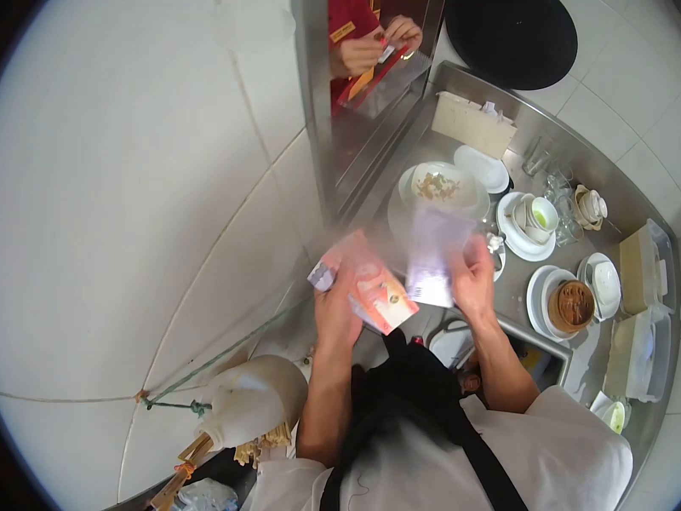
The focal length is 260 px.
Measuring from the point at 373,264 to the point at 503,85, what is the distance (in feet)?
2.542

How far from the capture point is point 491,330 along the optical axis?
0.310 metres

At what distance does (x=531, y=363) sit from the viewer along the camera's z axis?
0.803 m

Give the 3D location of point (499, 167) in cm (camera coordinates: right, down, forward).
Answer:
(49.1, -27.5, 67.5)

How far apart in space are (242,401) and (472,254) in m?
0.399

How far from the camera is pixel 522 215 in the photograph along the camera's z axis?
1.972ft

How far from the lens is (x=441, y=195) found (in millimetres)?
565

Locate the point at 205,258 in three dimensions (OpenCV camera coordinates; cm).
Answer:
(-13.9, 0.4, 24.3)

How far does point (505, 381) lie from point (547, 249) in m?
0.528

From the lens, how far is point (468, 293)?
32.0cm

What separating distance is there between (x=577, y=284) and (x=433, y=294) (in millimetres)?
559

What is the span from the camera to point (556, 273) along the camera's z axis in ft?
1.825

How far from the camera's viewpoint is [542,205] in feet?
1.958

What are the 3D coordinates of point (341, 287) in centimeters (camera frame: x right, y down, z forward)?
(0.1, 4.1, 34.2)

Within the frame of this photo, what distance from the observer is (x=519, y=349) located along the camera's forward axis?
84.0 cm

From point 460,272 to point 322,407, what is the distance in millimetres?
279

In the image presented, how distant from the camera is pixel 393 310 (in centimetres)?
38.2
